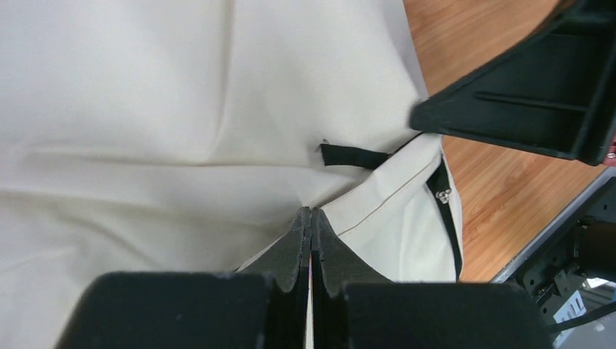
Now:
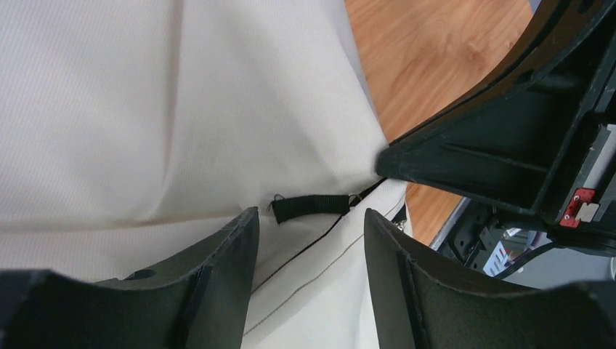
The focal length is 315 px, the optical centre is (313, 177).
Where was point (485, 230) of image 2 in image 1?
[562, 273]
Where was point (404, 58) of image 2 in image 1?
hidden
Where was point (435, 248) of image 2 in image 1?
[501, 280]
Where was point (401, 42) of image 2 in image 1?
hidden
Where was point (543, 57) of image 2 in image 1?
moved
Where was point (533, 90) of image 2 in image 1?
moved
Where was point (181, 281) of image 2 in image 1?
on the gripper
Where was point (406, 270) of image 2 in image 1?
on the gripper
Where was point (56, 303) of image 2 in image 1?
on the gripper
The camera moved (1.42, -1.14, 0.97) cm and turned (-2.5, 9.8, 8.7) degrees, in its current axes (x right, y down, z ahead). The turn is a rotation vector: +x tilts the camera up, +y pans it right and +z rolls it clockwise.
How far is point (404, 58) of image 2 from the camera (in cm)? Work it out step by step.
Same point in image 1: hidden, so can't triangulate
Estimated depth ≈ 32.1 cm
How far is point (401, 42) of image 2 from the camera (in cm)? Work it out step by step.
Same point in image 1: hidden, so can't triangulate
Estimated depth ≈ 31.8 cm
